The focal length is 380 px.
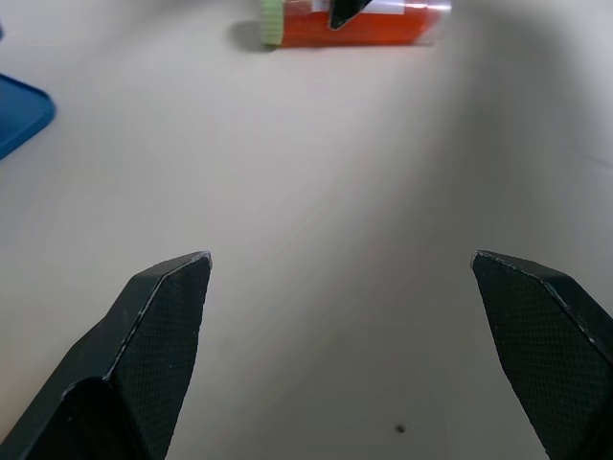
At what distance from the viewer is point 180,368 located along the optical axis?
7.7cm

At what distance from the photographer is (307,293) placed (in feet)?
0.450

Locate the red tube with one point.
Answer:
(350, 23)

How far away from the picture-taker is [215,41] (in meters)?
0.228

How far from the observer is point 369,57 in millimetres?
228

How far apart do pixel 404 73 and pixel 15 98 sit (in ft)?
0.676

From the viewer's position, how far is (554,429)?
6.8cm

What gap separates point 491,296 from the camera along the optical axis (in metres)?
0.092

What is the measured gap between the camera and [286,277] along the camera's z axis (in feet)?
0.461

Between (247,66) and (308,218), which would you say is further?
(247,66)

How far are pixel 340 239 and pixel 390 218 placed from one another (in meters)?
0.025

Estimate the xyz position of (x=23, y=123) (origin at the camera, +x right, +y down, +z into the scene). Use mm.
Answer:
(-131, -50, 174)

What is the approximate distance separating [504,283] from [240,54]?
0.653 ft

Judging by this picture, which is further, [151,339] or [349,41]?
[349,41]

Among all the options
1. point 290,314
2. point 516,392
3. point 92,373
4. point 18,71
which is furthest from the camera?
point 18,71

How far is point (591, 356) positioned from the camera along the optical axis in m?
0.060

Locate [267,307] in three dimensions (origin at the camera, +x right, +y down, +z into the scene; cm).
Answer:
(-1.3, 2.6, 13.1)

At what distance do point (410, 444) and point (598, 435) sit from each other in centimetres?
4.9
